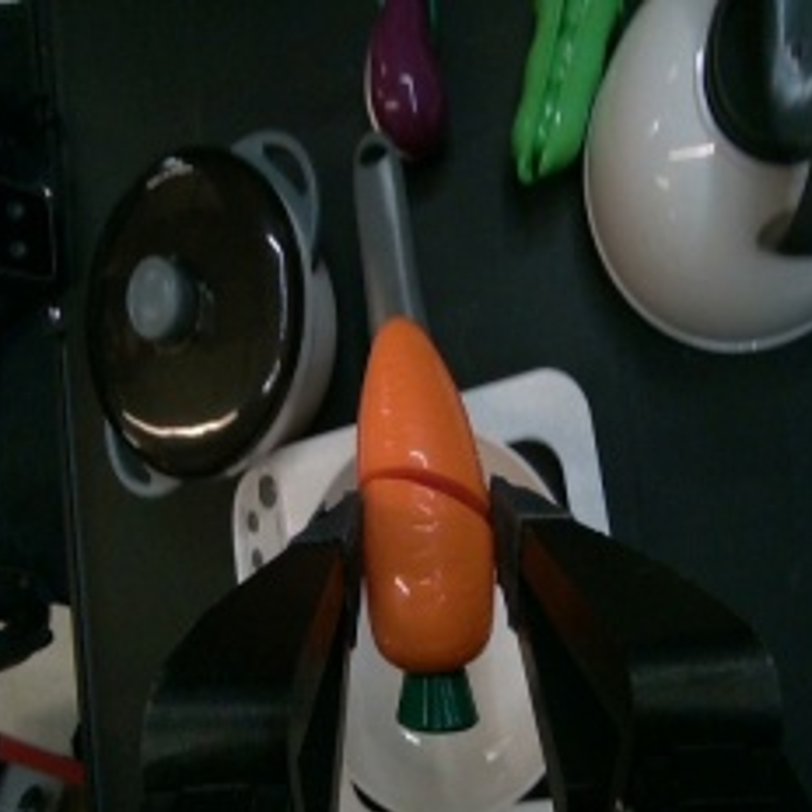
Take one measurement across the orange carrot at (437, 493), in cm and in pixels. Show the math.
True size ≈ 3.1 cm
Edges: (363, 499), (489, 490)
Apparent size = √((489 - 363)² + (499 - 490)²) = 126 px
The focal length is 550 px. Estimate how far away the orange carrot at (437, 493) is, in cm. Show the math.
Depth = focal length × true size / apparent size = 550 × 3.1 / 126 = 13.5 cm
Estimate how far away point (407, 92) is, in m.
0.26
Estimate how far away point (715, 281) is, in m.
0.20
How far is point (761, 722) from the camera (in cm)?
7.1
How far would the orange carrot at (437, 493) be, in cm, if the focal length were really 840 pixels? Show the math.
Depth = focal length × true size / apparent size = 840 × 3.1 / 126 = 20.7 cm
